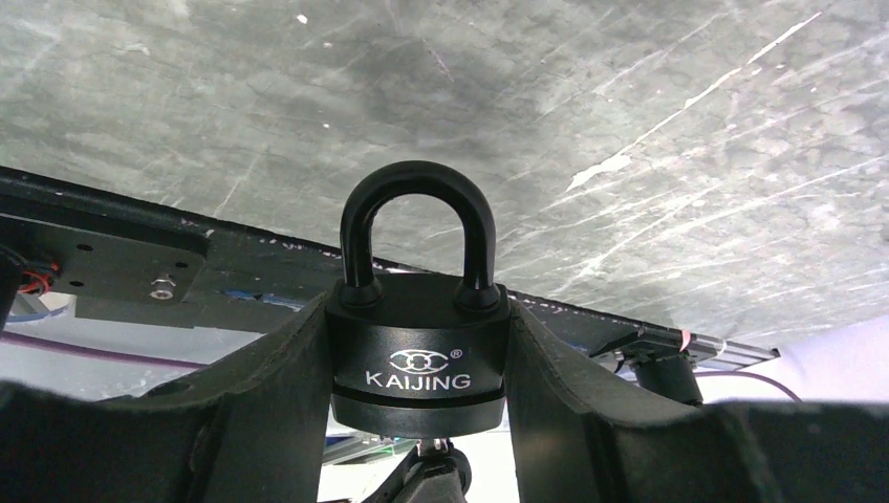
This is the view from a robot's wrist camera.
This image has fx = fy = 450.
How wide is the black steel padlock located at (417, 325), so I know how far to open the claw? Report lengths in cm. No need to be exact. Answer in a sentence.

To fit around the black steel padlock located at (417, 325), the fingers should spread 5 cm.

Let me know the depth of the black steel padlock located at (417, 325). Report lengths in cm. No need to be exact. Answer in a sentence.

Relative to the camera, the black steel padlock located at (417, 325) sits at a depth of 12 cm.

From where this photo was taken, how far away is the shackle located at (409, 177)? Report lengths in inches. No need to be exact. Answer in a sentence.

The shackle located at (409, 177) is at a depth of 4 in.

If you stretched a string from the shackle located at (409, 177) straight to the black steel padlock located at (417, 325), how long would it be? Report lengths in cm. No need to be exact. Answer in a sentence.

As the crow flies, the shackle located at (409, 177) to the black steel padlock located at (417, 325) is 4 cm.

